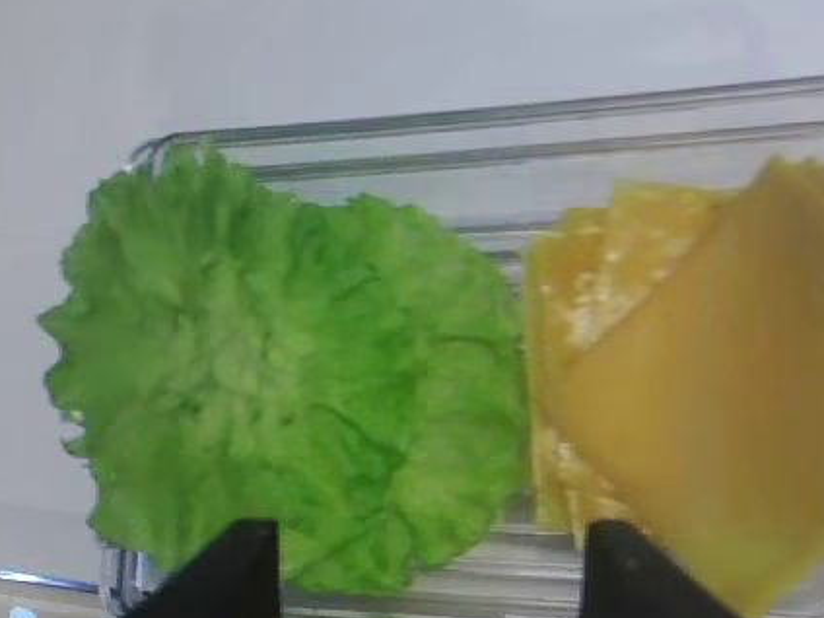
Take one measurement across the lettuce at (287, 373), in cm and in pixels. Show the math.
Actual size ≈ 12.5 cm
Endpoints: (52, 339), (525, 408)
Size in the image = sqrt((525 - 52)^2 + (408 - 339)^2) = 478 px
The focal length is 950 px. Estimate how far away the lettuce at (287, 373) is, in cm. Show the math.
Distance = focal length * actual size / size in the image = 950 * 12.5 / 478 = 24.8 cm
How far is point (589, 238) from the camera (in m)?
0.265
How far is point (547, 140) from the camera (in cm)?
30.5
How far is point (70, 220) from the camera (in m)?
0.355
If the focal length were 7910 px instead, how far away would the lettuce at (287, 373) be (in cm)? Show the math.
Distance = focal length * actual size / size in the image = 7910 * 12.5 / 478 = 206.9 cm
